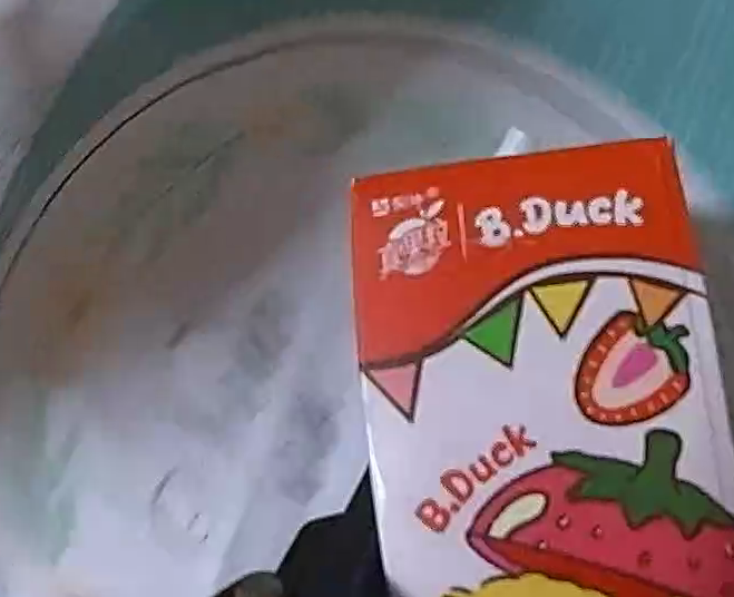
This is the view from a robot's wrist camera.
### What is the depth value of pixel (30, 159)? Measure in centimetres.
Estimated at 17.9 centimetres.

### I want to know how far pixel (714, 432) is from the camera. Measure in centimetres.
Around 8.4 centimetres.

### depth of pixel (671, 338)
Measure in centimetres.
Close to 8.9 centimetres.

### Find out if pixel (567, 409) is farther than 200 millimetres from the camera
no

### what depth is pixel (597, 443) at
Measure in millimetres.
About 88 millimetres.

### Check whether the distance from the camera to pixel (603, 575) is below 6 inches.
yes

